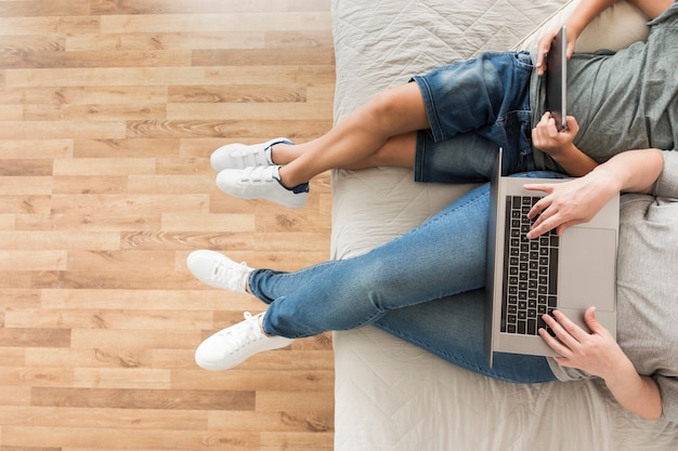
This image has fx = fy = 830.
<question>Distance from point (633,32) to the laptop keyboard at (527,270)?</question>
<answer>roughly 0.59 meters</answer>
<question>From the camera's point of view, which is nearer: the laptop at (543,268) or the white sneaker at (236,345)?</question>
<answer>the laptop</answer>
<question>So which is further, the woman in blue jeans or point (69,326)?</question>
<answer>point (69,326)</answer>
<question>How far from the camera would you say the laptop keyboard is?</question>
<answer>roughly 1.68 meters</answer>
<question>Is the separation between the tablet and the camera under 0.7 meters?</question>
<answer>no</answer>
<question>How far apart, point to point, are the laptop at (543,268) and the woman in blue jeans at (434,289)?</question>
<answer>roughly 0.22 meters</answer>
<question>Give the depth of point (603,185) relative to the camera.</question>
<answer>roughly 1.63 meters</answer>
